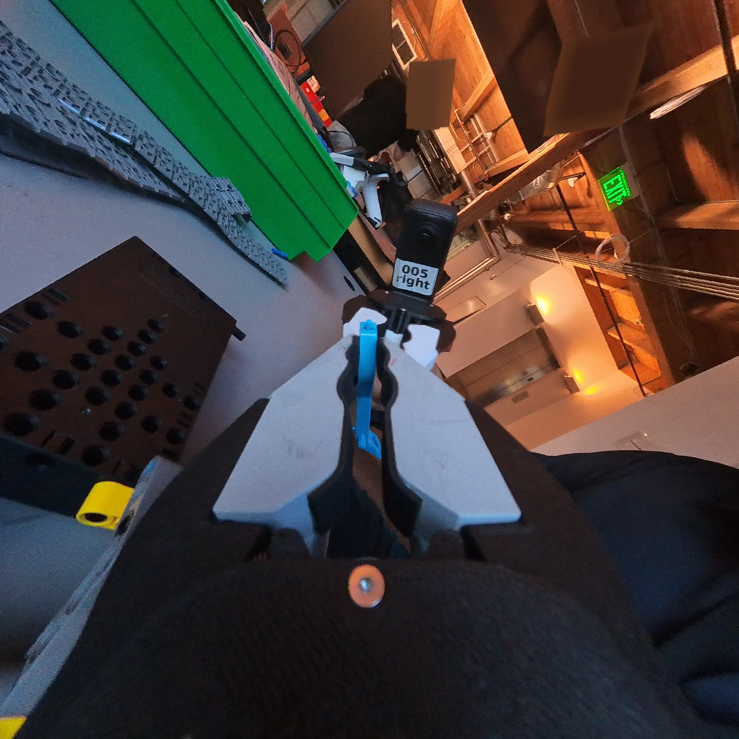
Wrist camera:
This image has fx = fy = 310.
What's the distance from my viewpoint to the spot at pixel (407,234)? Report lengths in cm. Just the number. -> 26.2
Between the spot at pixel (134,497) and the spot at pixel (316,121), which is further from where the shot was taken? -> spot at pixel (316,121)
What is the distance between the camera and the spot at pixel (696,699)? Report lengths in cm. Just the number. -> 17.7
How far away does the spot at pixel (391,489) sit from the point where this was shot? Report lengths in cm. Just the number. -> 7.4
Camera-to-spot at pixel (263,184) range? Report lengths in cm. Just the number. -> 31.8
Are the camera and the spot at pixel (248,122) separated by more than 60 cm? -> nope
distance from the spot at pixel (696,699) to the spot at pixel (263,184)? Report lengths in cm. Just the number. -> 50.1
